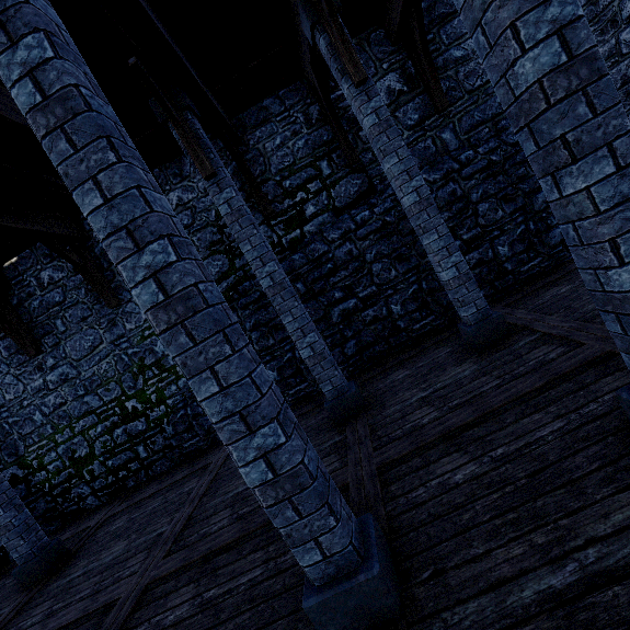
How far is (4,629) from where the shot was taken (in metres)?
5.07

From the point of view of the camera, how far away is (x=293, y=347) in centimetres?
760

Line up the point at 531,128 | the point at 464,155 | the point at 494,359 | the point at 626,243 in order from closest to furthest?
the point at 626,243 → the point at 531,128 → the point at 494,359 → the point at 464,155

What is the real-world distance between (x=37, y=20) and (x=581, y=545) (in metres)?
4.15

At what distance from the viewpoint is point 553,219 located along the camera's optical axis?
674cm

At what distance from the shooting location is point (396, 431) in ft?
14.0

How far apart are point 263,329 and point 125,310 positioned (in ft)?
10.7

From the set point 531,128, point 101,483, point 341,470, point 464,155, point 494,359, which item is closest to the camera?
point 531,128

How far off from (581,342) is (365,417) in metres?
2.83

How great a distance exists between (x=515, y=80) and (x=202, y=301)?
83.0 inches

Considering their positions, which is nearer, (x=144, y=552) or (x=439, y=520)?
(x=439, y=520)

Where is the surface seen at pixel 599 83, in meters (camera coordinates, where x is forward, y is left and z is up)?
(1.74, -1.44, 1.17)

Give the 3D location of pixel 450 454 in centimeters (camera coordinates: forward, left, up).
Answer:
(330, -131, -134)

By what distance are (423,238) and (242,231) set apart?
2.67 m

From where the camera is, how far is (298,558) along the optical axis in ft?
7.07

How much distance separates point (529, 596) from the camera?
6.01 ft

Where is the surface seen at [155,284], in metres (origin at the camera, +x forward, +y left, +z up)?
(2.02, 0.90, 0.17)

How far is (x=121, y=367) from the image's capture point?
27.4 ft

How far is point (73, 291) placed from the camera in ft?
27.0

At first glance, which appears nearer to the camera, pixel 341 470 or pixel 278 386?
pixel 341 470

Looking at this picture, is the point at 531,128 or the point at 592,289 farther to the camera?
the point at 592,289

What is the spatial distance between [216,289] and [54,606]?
5.75 metres

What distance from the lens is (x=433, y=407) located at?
4334 millimetres
